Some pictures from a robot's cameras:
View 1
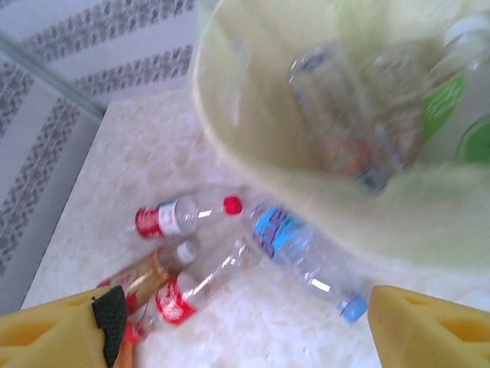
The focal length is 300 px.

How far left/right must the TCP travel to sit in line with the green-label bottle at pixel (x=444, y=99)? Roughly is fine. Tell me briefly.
Around 15 cm to the right.
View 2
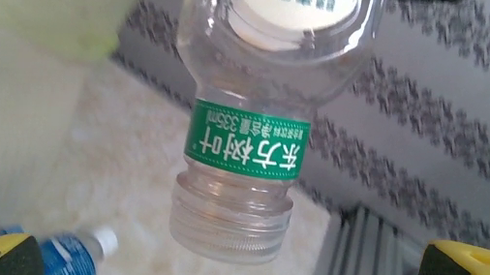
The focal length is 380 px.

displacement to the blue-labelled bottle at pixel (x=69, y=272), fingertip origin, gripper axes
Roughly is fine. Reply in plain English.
Estimate: 14 cm to the left, 20 cm down and 17 cm forward.
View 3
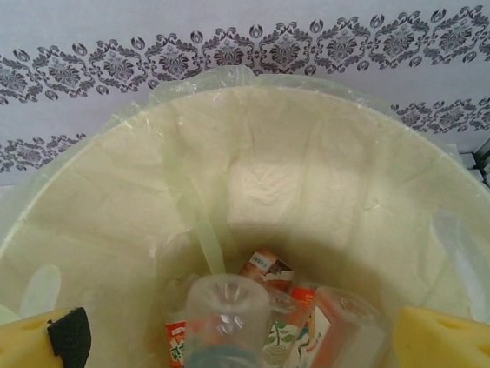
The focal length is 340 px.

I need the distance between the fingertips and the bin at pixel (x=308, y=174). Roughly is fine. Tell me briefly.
19 cm, roughly.
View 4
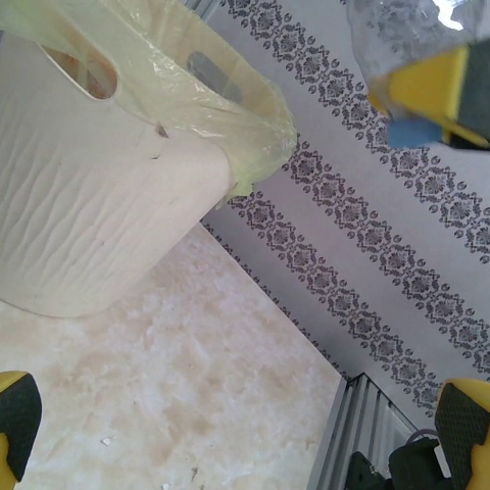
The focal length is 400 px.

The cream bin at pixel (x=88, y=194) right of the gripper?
no
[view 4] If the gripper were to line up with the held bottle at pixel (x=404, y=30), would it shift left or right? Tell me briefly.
Right, I think.
